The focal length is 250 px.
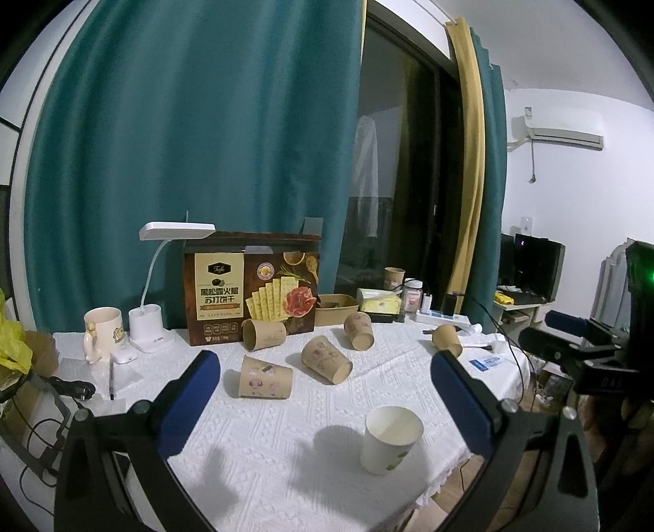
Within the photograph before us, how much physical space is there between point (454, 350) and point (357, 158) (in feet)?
4.575

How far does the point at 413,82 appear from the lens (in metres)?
1.193

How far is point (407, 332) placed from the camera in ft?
2.321

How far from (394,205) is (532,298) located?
1.154 meters

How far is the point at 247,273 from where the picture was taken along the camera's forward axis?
544 millimetres

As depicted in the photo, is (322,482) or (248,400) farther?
(248,400)

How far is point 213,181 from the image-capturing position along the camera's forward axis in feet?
1.783

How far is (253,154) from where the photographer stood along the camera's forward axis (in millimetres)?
582

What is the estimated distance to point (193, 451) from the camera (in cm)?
24.4

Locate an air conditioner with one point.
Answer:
[564, 131]

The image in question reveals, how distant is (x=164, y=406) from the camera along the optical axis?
6.6 cm

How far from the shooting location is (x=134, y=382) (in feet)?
1.096

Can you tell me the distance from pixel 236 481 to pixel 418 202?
145.4 cm

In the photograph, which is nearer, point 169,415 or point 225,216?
point 169,415

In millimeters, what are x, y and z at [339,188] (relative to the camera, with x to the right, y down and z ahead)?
(45, -256, 677)

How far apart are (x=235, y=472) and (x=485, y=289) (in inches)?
50.50

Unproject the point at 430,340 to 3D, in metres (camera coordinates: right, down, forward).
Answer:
(0.303, 0.172, 0.658)

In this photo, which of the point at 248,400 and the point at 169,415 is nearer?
the point at 169,415
